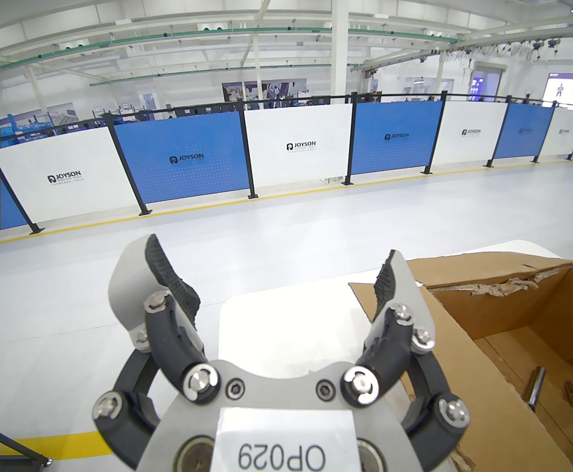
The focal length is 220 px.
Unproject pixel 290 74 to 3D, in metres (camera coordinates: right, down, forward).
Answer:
(0.481, -6.428, 8.013)

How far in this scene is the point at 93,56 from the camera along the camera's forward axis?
6.503 meters

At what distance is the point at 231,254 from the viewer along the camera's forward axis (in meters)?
1.805

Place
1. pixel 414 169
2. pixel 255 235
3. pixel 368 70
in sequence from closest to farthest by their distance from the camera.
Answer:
pixel 255 235 < pixel 414 169 < pixel 368 70

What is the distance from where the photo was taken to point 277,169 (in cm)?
278.1

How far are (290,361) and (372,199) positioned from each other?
2.498 metres

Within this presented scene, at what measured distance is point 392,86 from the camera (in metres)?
8.267

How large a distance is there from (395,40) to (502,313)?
10518 millimetres

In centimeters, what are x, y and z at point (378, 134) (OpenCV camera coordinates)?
(134.3, -143.4, 281.5)

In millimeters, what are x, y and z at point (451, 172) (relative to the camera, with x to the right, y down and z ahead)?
(2727, -1075, 3228)

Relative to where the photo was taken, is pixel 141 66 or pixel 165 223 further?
pixel 141 66

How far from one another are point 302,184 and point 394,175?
4.758 feet

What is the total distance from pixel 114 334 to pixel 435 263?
1.588m

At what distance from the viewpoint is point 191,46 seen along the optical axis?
7023 mm

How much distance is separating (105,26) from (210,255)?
27.337 ft

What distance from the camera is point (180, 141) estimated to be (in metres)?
2.419

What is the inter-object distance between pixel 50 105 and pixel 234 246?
10679 mm

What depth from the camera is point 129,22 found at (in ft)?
17.363

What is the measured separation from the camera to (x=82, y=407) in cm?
87.4

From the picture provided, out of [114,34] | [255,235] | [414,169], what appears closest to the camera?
[255,235]

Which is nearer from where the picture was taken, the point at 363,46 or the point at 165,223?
the point at 165,223

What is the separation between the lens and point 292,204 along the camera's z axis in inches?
100.62
